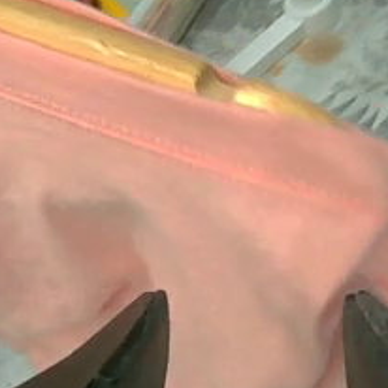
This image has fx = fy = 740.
Operator: dist the shirt seen at (83,236) to the surface at (336,210)?
(A) 8 cm (B) 18 cm
Robot: A
Operator: Can you tell how much farther the camera is from the shirt seen at (83,236) than from the surface at (336,210)?
(A) 8 cm (B) 4 cm
Robot: B
Operator: Which is the far one, the surface at (44,293) or the surface at (202,219)?
(A) the surface at (202,219) (B) the surface at (44,293)
Robot: B
Operator: Give the depth of the surface at (270,57) relative to the camera.
(A) 43 cm (B) 77 cm
Robot: B
Operator: Find the distance between the surface at (351,42) and the surface at (202,219).
(A) 60 cm (B) 40 cm (C) 140 cm (D) 92 cm
Robot: A
Operator: hey which is further back, the surface at (351,42) or the surface at (68,72)
(A) the surface at (351,42) (B) the surface at (68,72)
Robot: A
Operator: Based on this photo, what's the distance between the surface at (68,72) and the surface at (270,57)?
(A) 14 cm (B) 59 cm (C) 29 cm (D) 7 cm
Robot: B
Operator: how far apart the surface at (44,293) and the surface at (16,247)
(A) 2 cm (B) 3 cm
Robot: A
